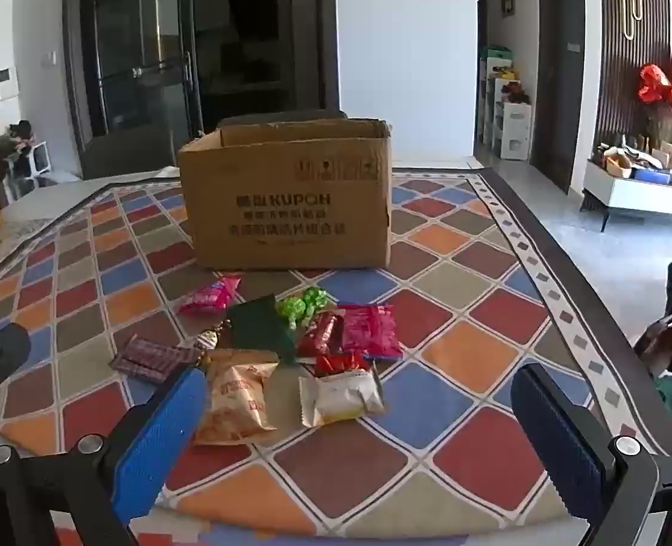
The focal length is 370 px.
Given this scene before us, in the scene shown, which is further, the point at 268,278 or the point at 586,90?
the point at 586,90

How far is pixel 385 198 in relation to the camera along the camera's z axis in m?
0.372

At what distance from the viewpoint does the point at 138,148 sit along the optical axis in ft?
3.280

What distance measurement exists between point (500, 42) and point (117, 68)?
4047 mm

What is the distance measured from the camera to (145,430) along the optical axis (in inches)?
2.92

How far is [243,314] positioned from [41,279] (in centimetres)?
39.1

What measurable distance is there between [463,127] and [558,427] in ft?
5.356

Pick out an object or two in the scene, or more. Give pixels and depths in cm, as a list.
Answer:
- pink packet (210,294): 35.0 cm
- open cardboard box (287,201): 37.9 cm
- dark green pack (260,324): 33.6 cm
- white packet (344,397): 24.6 cm
- purple bar (154,358): 29.9 cm
- orange bag (236,394): 23.8 cm

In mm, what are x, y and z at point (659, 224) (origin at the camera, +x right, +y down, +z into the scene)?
(2430, -332, 2007)

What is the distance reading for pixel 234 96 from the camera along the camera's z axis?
1789 millimetres

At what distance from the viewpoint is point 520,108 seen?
3.049m

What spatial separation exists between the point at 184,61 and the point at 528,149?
126.98 inches

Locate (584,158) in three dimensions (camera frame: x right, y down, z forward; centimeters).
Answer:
(180.0, -82.1, 217.8)

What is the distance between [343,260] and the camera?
416mm

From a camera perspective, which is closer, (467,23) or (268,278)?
(268,278)

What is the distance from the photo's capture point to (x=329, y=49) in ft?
4.427

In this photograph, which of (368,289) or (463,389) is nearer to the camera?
(463,389)

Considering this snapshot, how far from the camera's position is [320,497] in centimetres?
19.7
